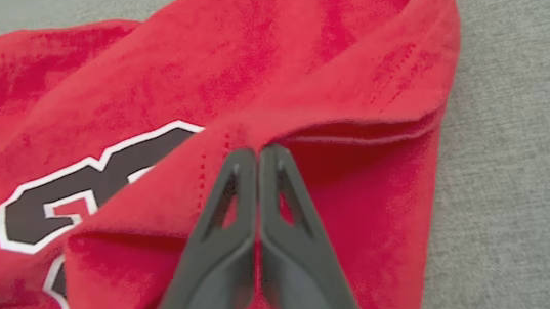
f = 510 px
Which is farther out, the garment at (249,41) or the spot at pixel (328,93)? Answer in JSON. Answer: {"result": "garment at (249,41)"}
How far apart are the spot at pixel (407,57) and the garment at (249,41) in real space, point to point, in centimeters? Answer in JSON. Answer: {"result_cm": 7}
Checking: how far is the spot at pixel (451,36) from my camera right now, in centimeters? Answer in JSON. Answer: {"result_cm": 17}
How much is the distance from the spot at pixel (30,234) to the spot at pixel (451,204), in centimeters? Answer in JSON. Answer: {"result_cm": 13}
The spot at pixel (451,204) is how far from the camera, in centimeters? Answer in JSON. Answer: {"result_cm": 15}
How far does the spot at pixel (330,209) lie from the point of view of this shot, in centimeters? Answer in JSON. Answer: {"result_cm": 15}
